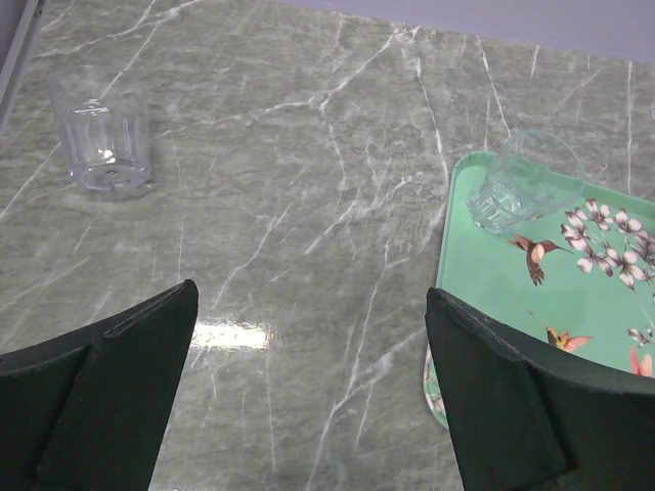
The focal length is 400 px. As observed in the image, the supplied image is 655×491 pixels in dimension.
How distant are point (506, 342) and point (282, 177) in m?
0.362

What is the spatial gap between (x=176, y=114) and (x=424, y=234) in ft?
0.983

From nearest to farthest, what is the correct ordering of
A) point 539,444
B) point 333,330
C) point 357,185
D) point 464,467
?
point 539,444 < point 464,467 < point 333,330 < point 357,185

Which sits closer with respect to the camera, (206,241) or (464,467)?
(464,467)

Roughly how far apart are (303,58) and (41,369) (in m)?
0.488

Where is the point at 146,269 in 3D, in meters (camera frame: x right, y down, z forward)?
(-0.169, 0.020, 0.375)

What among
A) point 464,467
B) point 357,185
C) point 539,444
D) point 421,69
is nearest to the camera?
point 539,444

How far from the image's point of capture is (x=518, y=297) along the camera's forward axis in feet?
1.381

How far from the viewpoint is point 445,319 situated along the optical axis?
125 mm

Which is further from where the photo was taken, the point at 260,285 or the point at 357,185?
the point at 357,185

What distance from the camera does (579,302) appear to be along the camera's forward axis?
0.430 m

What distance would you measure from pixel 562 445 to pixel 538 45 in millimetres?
649

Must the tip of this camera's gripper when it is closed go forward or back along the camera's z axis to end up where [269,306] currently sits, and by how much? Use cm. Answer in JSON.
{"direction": "forward", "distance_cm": 23.3}

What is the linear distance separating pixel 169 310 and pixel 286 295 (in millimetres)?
265

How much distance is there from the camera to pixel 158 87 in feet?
1.450

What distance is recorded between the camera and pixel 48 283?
35.7 centimetres

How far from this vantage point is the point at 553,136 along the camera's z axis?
19.76 inches

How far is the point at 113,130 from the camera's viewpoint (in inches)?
13.87

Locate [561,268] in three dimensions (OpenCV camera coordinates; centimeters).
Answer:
(26.1, 2.3, 44.1)

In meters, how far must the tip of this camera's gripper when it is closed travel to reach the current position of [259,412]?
0.243

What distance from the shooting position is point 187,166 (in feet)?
1.367

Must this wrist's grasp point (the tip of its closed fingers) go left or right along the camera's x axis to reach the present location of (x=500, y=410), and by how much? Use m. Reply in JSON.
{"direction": "right", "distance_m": 0.043}

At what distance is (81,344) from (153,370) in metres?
0.030

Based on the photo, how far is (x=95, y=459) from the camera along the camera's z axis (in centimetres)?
8.7

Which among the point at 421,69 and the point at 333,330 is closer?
the point at 333,330

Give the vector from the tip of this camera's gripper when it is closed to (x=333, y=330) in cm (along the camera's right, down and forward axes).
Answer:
(1.3, 6.2, 23.4)

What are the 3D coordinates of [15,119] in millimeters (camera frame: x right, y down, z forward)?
(-316, -131, 404)
